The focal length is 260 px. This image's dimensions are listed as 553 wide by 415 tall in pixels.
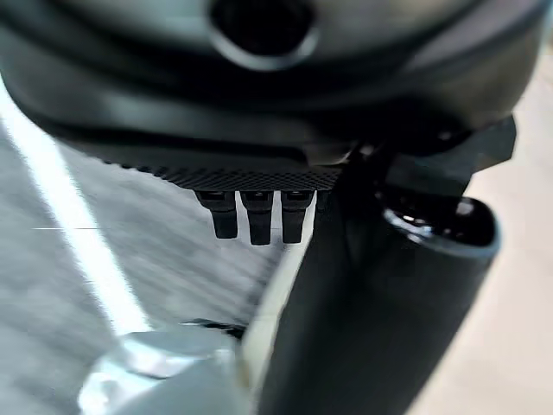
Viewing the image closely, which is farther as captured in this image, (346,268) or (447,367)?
(447,367)

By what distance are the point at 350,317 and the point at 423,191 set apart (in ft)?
0.117

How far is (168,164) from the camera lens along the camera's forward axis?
69mm

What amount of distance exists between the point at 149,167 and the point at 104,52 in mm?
32

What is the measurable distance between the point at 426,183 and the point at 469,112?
1.6 cm

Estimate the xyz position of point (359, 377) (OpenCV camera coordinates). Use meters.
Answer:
(0.019, 0.042, 0.069)

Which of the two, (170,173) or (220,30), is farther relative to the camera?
(170,173)

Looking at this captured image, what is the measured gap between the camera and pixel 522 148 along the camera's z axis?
0.356 meters

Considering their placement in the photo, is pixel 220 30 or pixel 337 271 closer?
pixel 220 30

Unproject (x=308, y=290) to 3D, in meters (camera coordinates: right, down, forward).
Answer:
(0.006, 0.021, 0.077)

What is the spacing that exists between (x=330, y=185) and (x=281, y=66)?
0.055m

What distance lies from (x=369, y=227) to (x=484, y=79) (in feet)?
0.114

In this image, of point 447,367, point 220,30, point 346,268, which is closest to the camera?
point 220,30

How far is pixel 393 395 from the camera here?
0.231 ft

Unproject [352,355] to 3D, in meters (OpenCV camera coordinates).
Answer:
(0.017, 0.036, 0.068)

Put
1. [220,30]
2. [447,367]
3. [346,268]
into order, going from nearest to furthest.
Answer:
[220,30]
[346,268]
[447,367]

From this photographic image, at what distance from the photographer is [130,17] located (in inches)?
1.55

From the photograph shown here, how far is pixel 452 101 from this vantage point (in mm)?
49

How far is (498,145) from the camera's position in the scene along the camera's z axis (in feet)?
0.206

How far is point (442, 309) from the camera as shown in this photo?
60mm

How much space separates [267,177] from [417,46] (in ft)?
0.175

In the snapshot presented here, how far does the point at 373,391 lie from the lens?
0.230 feet

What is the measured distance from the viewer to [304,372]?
0.252ft
